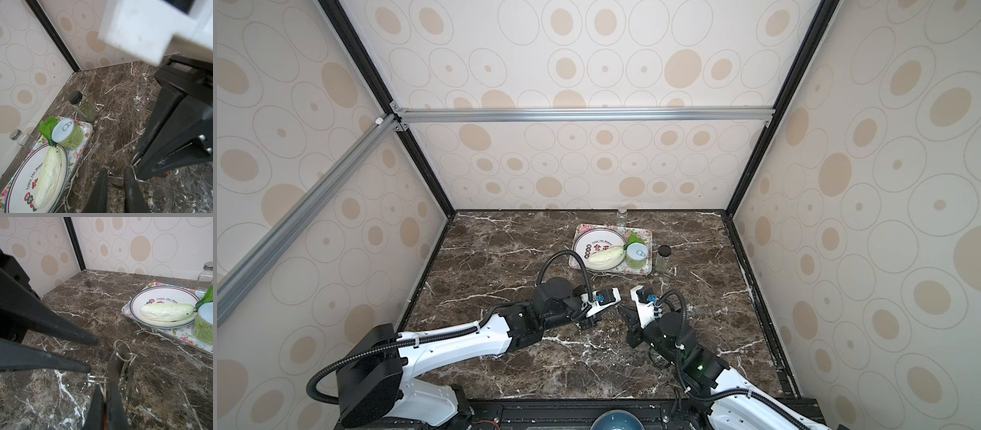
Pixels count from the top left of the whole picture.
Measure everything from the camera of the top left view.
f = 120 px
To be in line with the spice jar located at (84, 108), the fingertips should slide 10 cm to the left.
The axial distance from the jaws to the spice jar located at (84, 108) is 27 cm.
